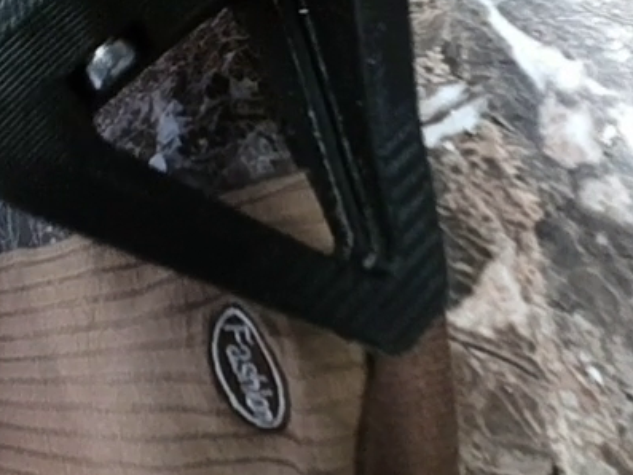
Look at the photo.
**which is deeper the surface at (327, 91) or the surface at (342, 353)
Answer in a sentence.**
Of the surface at (327, 91) and the surface at (342, 353), the one sitting further away is the surface at (342, 353).

**Camera distance of the surface at (520, 300)? Answer in a sentence.**
Measured from the camera, the surface at (520, 300) is 3.7 inches away.

**Which is further off, the surface at (351, 70) or the surface at (436, 437)? Answer in a sentence.**
In terms of distance to the camera, between the surface at (351, 70) and the surface at (436, 437) the larger belongs to the surface at (436, 437).

**Let me know the depth of the surface at (357, 8). Answer in a sentence.**
The camera sees the surface at (357, 8) at a depth of 2.5 inches.

